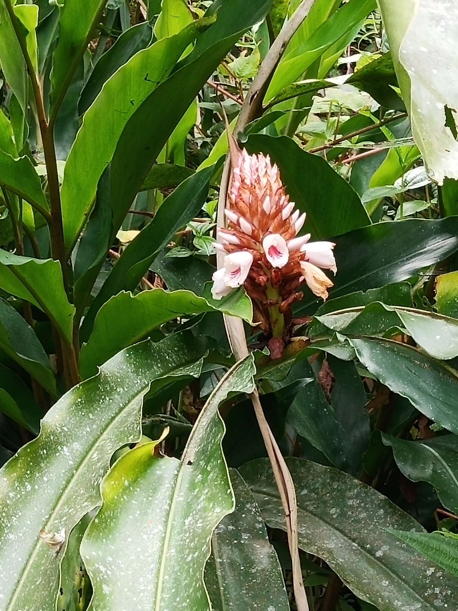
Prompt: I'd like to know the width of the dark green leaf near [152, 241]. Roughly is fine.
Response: 0.07 meters

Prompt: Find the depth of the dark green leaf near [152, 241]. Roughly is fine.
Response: 0.88 meters

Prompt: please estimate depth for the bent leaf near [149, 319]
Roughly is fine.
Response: 0.76 meters

